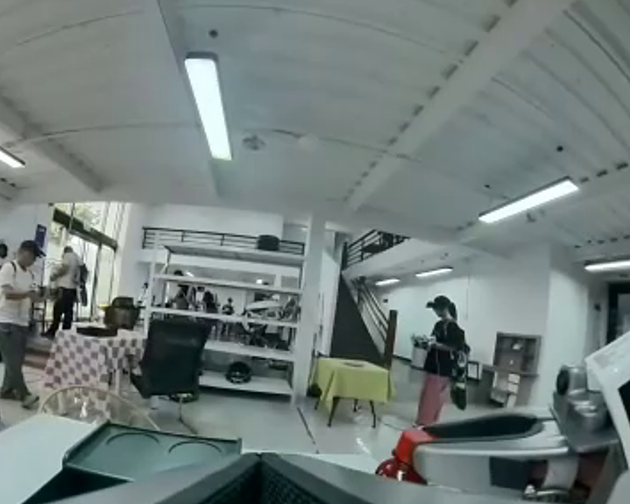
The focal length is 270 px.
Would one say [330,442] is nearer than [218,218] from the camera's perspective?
Yes

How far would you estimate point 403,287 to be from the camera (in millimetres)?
6498

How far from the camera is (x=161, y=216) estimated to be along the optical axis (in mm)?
4797

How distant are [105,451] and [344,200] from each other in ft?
13.158

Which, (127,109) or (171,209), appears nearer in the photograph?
(127,109)

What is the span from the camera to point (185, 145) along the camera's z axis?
279.0 cm

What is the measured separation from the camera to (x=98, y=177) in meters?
3.225

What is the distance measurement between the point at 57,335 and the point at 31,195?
3.340 m

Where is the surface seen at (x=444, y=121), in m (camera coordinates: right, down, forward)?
(1.003, -1.031, 2.067)

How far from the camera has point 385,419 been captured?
279.7cm

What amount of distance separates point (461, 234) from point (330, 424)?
357.0 centimetres

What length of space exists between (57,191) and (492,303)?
7.477m

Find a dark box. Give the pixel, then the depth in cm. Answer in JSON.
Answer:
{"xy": [127, 451], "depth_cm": 24.8}

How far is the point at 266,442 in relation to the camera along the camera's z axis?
1.835 m

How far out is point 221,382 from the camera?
9.243ft

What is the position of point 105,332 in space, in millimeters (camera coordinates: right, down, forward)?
(-1630, 551, 1642)

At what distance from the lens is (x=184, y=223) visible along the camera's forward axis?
4886 millimetres

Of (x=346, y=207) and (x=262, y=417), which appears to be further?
(x=346, y=207)
